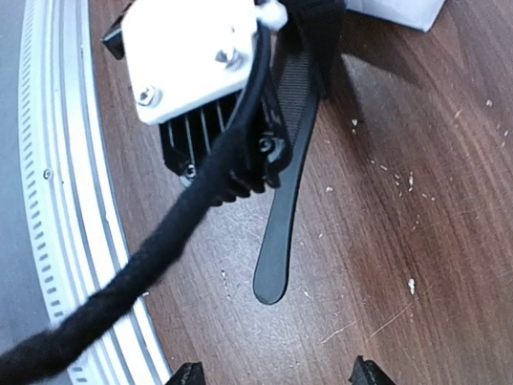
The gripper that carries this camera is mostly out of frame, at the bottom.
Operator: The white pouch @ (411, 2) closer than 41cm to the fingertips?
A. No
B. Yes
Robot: B
